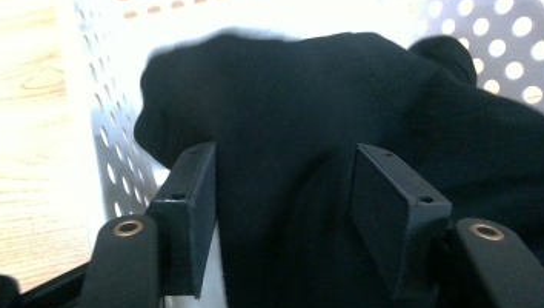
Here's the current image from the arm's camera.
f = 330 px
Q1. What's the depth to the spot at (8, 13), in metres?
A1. 0.218 metres.

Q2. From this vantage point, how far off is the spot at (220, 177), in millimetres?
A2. 115 millimetres.

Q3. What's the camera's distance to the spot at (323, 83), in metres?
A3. 0.161 metres.

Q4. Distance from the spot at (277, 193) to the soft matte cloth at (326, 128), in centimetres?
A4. 3.6 centimetres.

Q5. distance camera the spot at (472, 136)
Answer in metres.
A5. 0.142 metres.

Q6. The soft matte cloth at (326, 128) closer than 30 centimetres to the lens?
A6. Yes.

